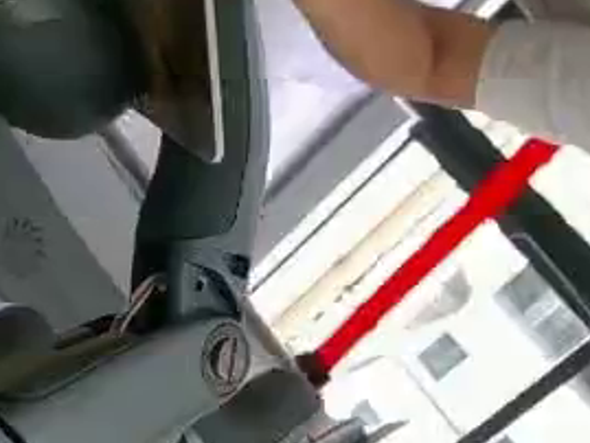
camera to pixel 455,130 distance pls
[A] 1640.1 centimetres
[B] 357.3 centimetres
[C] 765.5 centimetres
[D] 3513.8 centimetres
[B] 357.3 centimetres
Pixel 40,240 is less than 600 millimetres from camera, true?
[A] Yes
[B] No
[B] No
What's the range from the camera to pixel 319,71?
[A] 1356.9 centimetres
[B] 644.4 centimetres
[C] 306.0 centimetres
[C] 306.0 centimetres
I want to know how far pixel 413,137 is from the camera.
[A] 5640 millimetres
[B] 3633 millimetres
[B] 3633 millimetres
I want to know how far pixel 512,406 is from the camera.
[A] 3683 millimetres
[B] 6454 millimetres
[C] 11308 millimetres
[A] 3683 millimetres
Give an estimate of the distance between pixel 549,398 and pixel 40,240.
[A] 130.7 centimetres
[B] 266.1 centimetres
[B] 266.1 centimetres
